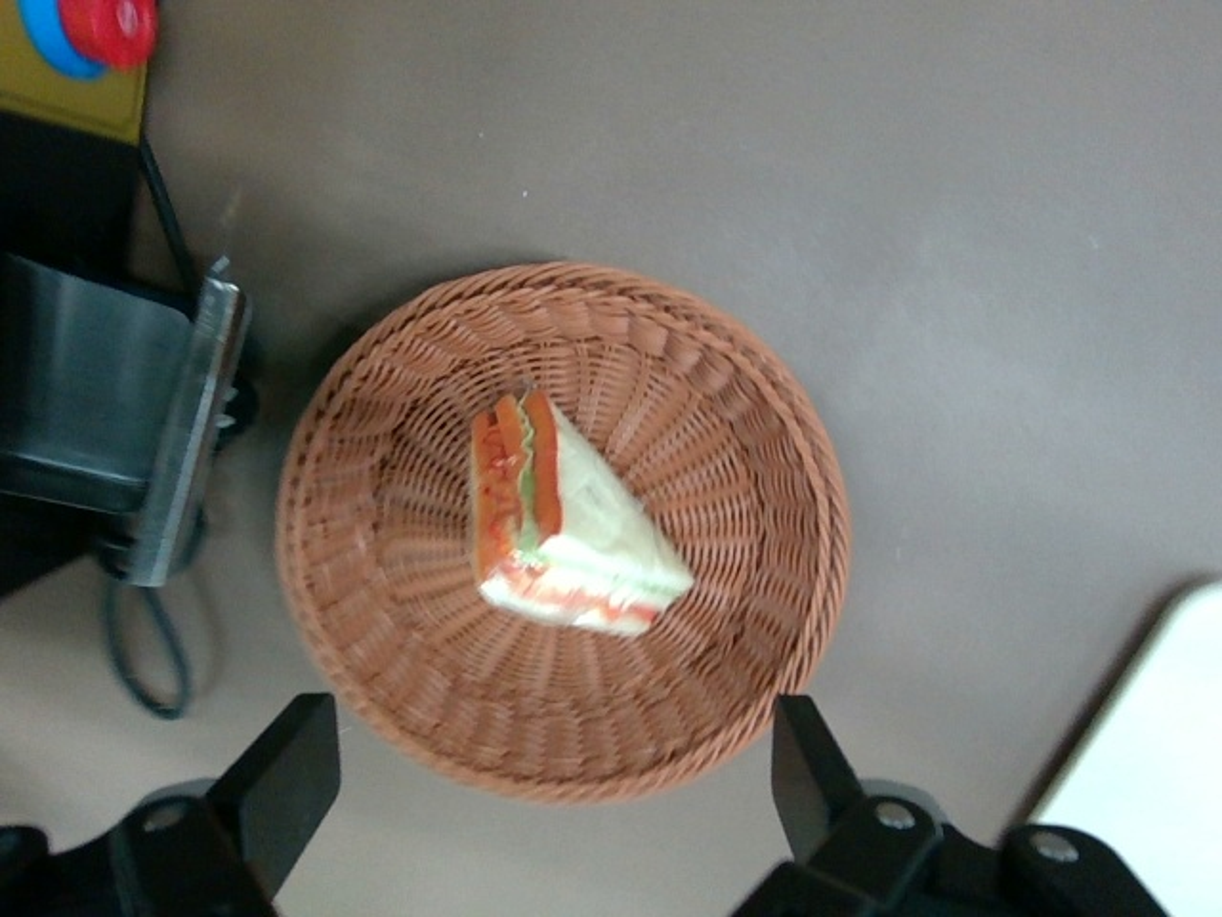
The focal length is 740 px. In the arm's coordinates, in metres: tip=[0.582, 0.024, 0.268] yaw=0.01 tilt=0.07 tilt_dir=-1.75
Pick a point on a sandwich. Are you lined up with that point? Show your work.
Sandwich: pixel (564, 518)
Spot straight below the gripper: (591, 497)
Error right in the picture: about -0.010 m
Error up in the picture: about -0.001 m
Picture right, in the arm's axes = (cos(yaw), sin(yaw)) = (cos(0.01), sin(0.01)) = (1.000, 0.010)
Picture up, in the arm's axes = (-sin(yaw), cos(yaw)) = (-0.010, 1.000)
Move = error right * picture right + error up * picture up = -0.010 * (1.000, 0.010) + (-0.001) * (-0.010, 1.000) = (-0.010, -0.001) m
New position = tip + move = (0.582, 0.024) + (-0.010, -0.001) = (0.572, 0.023) m
Distance to move = sqrt((-0.010)^2 + (-0.001)^2) = 0.010 m
Lined up (within 0.02 m)? 0.010 < 0.02, so yes
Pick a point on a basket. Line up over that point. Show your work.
Basket: pixel (764, 423)
Spot straight below the gripper: (591, 497)
Error right in the picture: about 0.086 m
Error up in the picture: about 0.024 m
Picture right, in the arm's axes = (cos(yaw), sin(yaw)) = (cos(0.01), sin(0.01)) = (1.000, 0.010)
Picture up, in the arm's axes = (-sin(yaw), cos(yaw)) = (-0.010, 1.000)
Move = error right * picture right + error up * picture up = 0.086 * (1.000, 0.010) + 0.024 * (-0.010, 1.000) = (0.086, 0.025) m
New position = tip + move = (0.582, 0.024) + (0.086, 0.025) = (0.668, 0.049) m
Distance to move = sqrt(0.086^2 + 0.025^2) = 0.090 m
Lined up before the move (within 0.02 m)? 0.090 >= 0.02, so no
